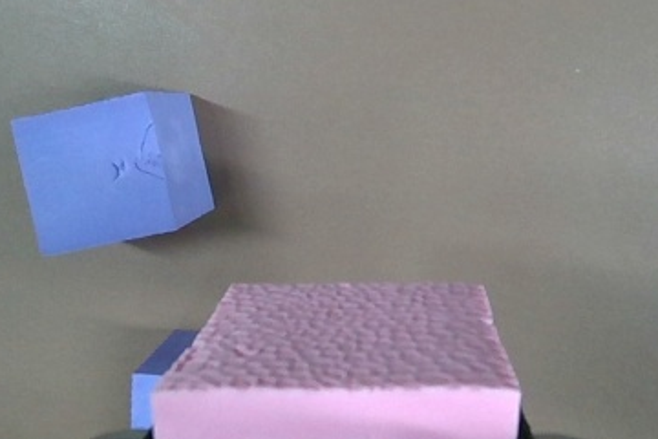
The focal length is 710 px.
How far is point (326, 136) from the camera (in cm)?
35.4
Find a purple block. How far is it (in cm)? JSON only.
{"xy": [116, 167], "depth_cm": 29.5}
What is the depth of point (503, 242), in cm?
35.6
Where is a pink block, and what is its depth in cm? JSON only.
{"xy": [339, 419], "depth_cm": 11.0}
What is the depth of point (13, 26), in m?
0.351
